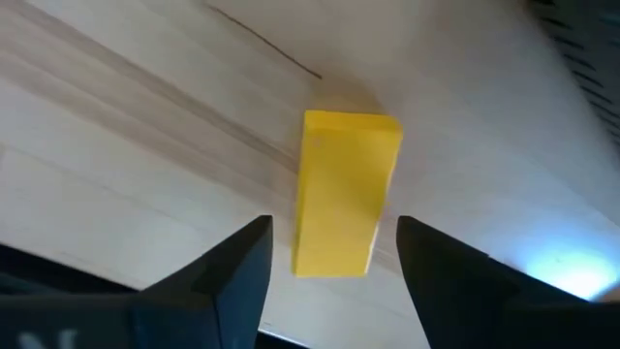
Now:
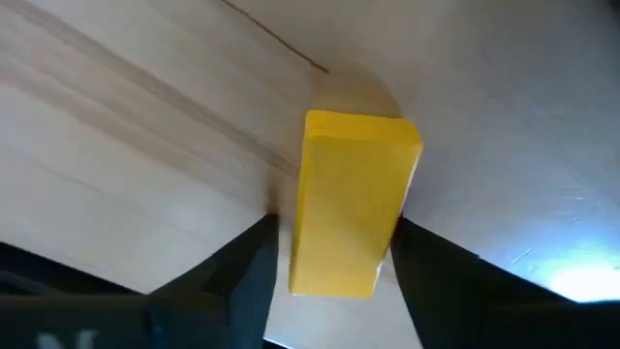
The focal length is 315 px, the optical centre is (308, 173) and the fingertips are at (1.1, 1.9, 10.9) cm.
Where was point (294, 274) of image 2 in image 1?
[297, 258]
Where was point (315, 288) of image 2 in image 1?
[315, 269]
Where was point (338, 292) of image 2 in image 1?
[335, 272]
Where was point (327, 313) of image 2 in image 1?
[322, 297]
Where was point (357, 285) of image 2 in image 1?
[353, 265]
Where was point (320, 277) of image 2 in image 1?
[319, 259]
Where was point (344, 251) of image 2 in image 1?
[341, 229]
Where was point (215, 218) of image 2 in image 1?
[219, 214]
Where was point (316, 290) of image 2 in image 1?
[316, 271]
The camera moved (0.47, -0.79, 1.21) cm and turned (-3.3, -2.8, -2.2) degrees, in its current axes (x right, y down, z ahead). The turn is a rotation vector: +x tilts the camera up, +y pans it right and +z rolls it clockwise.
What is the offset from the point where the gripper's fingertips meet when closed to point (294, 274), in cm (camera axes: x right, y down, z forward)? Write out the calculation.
Match in image 1: (297, 258)
Lens distortion: small
Without the rotation = (297, 258) rotated by (3.3, 2.8, 2.2) degrees = (310, 239)
Parallax in y = 239 - 274 = -35 px
Pixels from centre = 239 - 173 = 66 px
Depth = (focal length * move down - pixels from centre * move ahead) / parallax = (315 * (-0.79) - 66 * 1.21) / (-35) = (-248.85 - 79.86) / (-35) = -328.71 / (-35) = 9.4 cm
Right of the camera = (x - centre x) * depth / focal length = (294 - 308) * 9.4 / 315 = -0.4 cm
Down from the camera = (y - centre y) * depth / focal length = (274 - 173) * 9.4 / 315 = 3.0 cm
Offset = (right, down, depth) - fingertips = (-0.4, 3.0, 9.4) - (1.1, 1.9, 10.9) = (-1.5, 1.1, -1.5) cm
If I closed now, would that point be between the fingertips? yes
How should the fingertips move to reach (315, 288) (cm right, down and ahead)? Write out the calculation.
Match in image 1: (315, 269)
Lens distortion: small
Without the rotation = (315, 269) rotated by (3.3, 2.8, 2.2) degrees = (327, 250)
Parallax in y = 250 - 288 = -38 px
Pixels from centre = 250 - 173 = 77 px
Depth = (focal length * move down - pixels from centre * move ahead) / parallax = (315 * (-0.79) - 77 * 1.21) / (-38) = (-248.85 - 93.17) / (-38) = -342.02 / (-38) = 9.0 cm
Right of the camera = (x - centre x) * depth / focal length = (315 - 308) * 9.0 / 315 = 0.2 cm
Down from the camera = (y - centre y) * depth / focal length = (288 - 173) * 9.0 / 315 = 3.3 cm
Offset = (right, down, depth) - fingertips = (0.2, 3.3, 9.0) - (1.1, 1.9, 10.9) = (-0.9, 1.4, -1.9) cm
If I closed now, would that point be between the fingertips? yes
